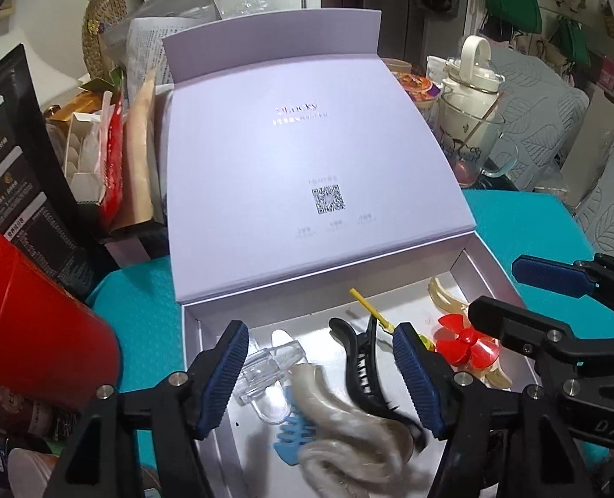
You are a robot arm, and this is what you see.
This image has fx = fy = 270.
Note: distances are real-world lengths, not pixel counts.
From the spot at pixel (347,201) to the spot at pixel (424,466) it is 0.196m.
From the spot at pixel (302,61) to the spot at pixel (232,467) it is 0.345m.
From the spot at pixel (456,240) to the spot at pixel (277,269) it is 0.134m.
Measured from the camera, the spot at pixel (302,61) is 0.225m away.
